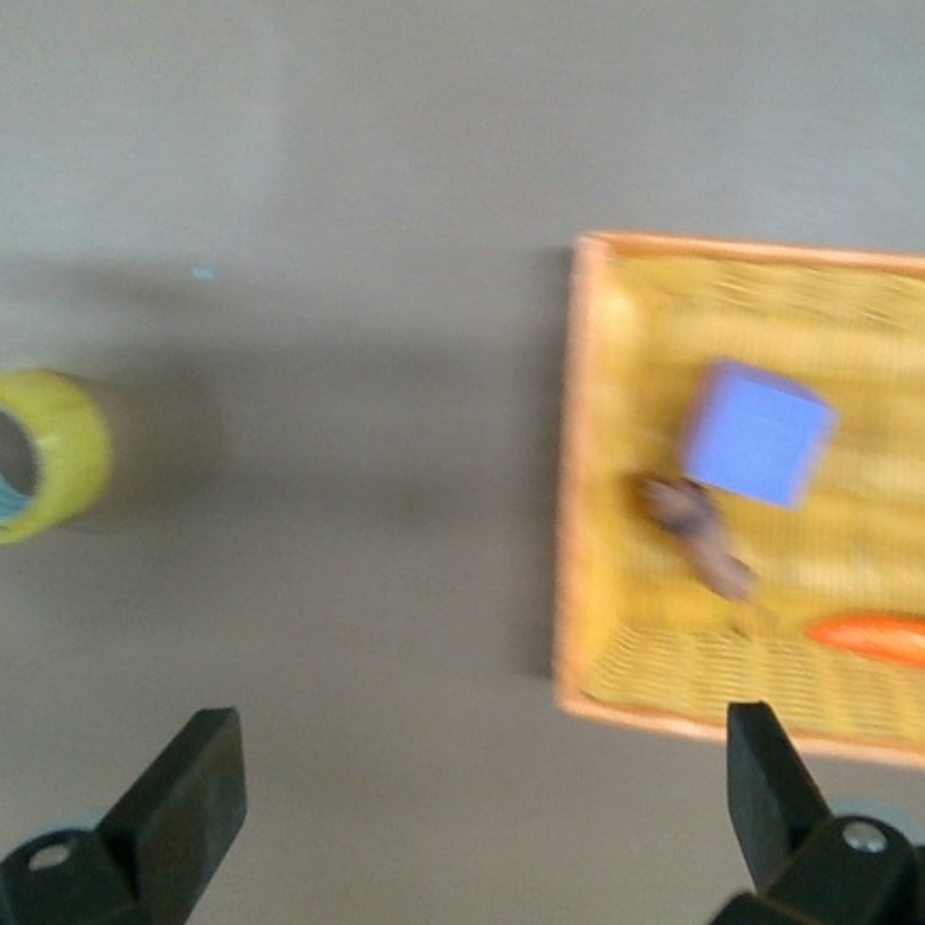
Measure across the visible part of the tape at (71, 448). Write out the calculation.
Physical size ≈ 11.0 cm
Opposite edges: (1, 371), (15, 541)
Apparent size = sqrt((15 - 1)^2 + (541 - 371)^2) = 171 px
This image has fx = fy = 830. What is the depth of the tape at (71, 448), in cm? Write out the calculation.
Depth = focal length * physical size / apparent size = 830 * 11.0 / 171 = 53.4 cm
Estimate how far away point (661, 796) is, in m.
0.56
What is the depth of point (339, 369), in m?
0.54
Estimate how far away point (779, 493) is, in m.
0.46
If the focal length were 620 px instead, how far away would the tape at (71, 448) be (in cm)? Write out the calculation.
Depth = focal length * physical size / apparent size = 620 * 11.0 / 171 = 39.9 cm
